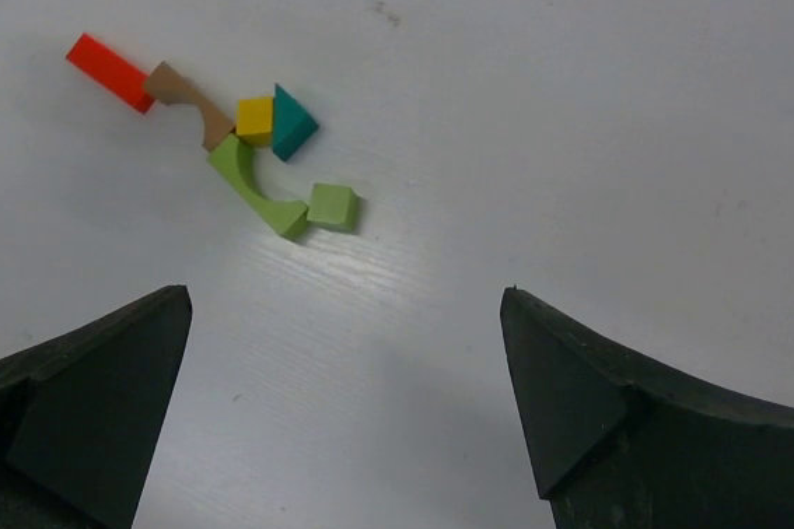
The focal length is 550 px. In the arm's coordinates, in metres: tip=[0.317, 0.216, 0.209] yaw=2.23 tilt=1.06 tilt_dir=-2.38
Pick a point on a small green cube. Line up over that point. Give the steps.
Small green cube: at (331, 209)
Spot straight below the gripper: (417, 316)
Error right in the image ~ -0.049 m
Error up in the image ~ 0.064 m
Image right, in the arm's axes = (cos(yaw), sin(yaw)) = (cos(2.23), sin(2.23)) = (-0.612, 0.790)
Image up, in the arm's axes = (-sin(yaw), cos(yaw)) = (-0.790, -0.612)
Move = error right * image right + error up * image up = -0.049 * (-0.612, 0.790) + 0.064 * (-0.790, -0.612) = (-0.021, -0.078) m
Goal = tip + move = (0.317, 0.216) + (-0.021, -0.078) = (0.296, 0.138) m
Length of the move = sqrt((-0.021)**2 + (-0.078)**2) = 0.081 m
Already lined up (within 0.02 m)? 0.081 >= 0.02, so no
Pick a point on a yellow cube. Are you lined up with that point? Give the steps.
Yellow cube: at (254, 111)
Spot straight below the gripper: (417, 316)
Error right in the image ~ -0.101 m
Error up in the image ~ 0.131 m
Image right, in the arm's axes = (cos(yaw), sin(yaw)) = (cos(2.23), sin(2.23)) = (-0.612, 0.790)
Image up, in the arm's axes = (-sin(yaw), cos(yaw)) = (-0.790, -0.612)
Move = error right * image right + error up * image up = -0.101 * (-0.612, 0.790) + 0.131 * (-0.790, -0.612) = (-0.042, -0.160) m
Goal = tip + move = (0.317, 0.216) + (-0.042, -0.160) = (0.275, 0.056) m
Length of the move = sqrt((-0.042)**2 + (-0.160)**2) = 0.165 m
Lined up (within 0.02 m)? 0.165 >= 0.02, so no
